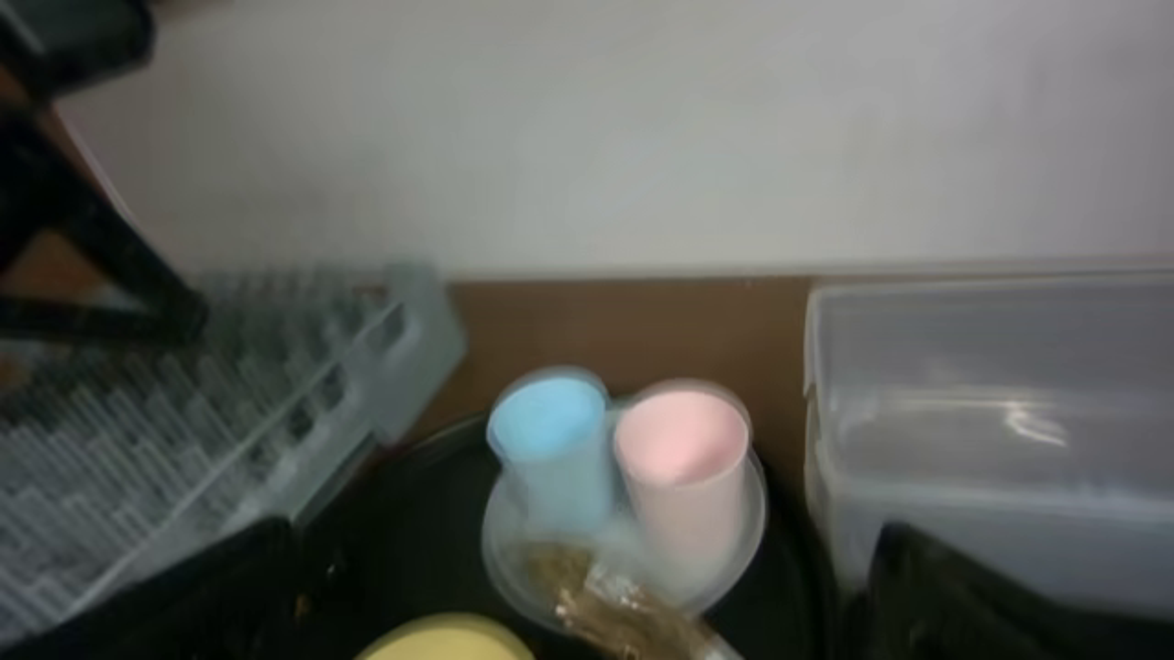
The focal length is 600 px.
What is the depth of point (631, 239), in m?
0.685
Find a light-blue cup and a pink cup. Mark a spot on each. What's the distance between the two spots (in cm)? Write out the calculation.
Light-blue cup: pixel (547, 420), depth ≈ 39.9 cm
Pink cup: pixel (683, 431), depth ≈ 36.8 cm
Offset in the image plane ≈ 8.6 cm
Depth offset = 39.9 - 36.8 = 3.1 cm
Straight-line distance = √(offset in the image plane² + depth offset²) = √(8.6² + 3.1²) = 9.1 cm
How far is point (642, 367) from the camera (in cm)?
54.5
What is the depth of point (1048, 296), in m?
0.374
